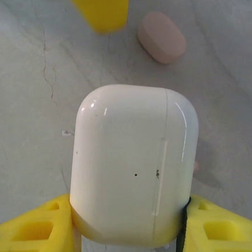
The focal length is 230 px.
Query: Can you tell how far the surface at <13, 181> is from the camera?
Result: approximately 18.9 cm
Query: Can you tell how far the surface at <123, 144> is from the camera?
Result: approximately 7.4 cm
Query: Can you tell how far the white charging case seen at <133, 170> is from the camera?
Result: approximately 7.5 cm
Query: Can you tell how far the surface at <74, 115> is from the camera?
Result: approximately 22.0 cm
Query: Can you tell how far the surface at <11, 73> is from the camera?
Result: approximately 20.9 cm
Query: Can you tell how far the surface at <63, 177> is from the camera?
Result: approximately 20.4 cm
